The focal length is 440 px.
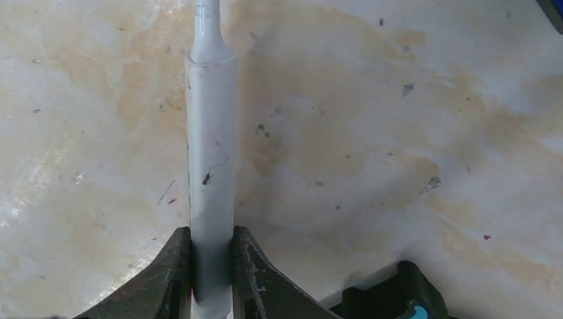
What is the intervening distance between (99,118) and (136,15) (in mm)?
36

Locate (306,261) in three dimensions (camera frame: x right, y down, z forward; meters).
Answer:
(0.008, 0.035, 0.152)

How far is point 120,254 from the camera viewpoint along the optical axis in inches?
6.33

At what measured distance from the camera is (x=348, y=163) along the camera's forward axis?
13.5cm

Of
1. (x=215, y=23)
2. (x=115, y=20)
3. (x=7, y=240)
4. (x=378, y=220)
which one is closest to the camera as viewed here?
(x=215, y=23)

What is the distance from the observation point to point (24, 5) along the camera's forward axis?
0.122 meters

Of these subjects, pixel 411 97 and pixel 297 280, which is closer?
pixel 411 97

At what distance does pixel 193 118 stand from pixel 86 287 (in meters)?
0.105

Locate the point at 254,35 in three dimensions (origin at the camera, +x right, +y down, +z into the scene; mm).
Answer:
(-8, -33, 120)

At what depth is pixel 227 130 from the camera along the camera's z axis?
11.0 cm

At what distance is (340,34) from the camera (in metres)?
0.118

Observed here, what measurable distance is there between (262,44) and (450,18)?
0.047 m

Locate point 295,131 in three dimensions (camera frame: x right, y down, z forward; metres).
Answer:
(0.004, -0.008, 0.132)

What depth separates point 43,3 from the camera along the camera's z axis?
0.399 ft

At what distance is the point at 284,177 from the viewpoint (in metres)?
0.139

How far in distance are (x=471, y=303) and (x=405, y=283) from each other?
0.089 ft

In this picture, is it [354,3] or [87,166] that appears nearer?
[354,3]

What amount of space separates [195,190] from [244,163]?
25 mm

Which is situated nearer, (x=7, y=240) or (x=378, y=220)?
(x=378, y=220)

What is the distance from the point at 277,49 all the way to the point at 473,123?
56 millimetres

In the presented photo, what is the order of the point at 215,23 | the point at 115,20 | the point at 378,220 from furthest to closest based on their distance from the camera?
the point at 378,220 > the point at 115,20 > the point at 215,23

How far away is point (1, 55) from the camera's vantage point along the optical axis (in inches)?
5.11

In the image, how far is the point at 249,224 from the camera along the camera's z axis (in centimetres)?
14.8
